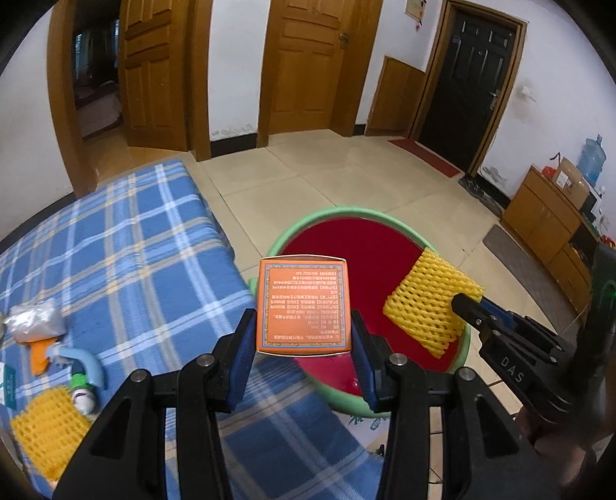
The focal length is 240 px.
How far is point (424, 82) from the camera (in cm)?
187.3
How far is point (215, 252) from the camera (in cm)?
21.0
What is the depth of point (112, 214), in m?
0.224
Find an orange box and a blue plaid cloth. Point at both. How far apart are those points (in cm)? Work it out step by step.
Orange box: at (302, 297), depth ≈ 10.9 cm
Blue plaid cloth: at (139, 273), depth ≈ 18.2 cm
Difference in the image plane ≈ 15.3 cm
Depth difference = 18.2 - 10.9 = 7.3 cm
Distance = √(difference in the image plane² + depth difference²) = √(15.3² + 7.3²) = 17.0 cm
